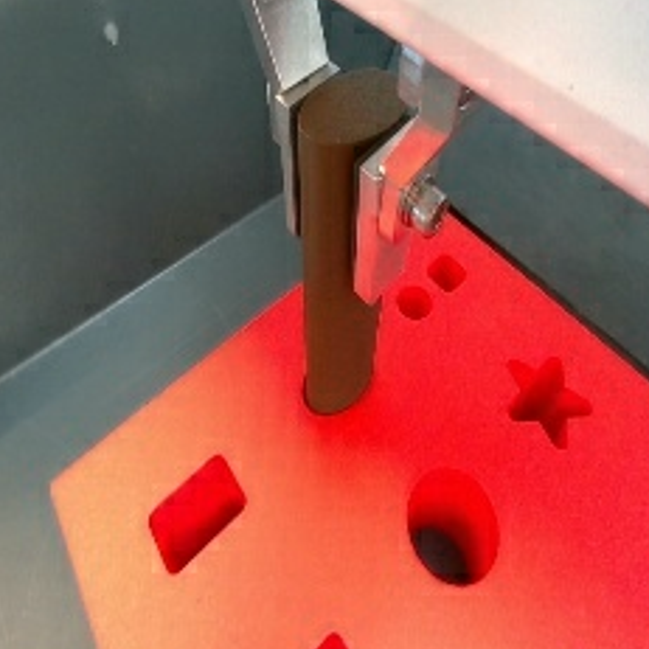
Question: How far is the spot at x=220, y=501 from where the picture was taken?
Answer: approx. 19.7 cm

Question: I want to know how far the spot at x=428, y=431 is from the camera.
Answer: approx. 19.2 cm

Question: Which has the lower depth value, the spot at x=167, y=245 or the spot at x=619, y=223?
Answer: the spot at x=619, y=223

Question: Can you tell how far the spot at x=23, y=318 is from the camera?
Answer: approx. 27.0 cm

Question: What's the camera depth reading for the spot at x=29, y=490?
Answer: approx. 23.6 cm

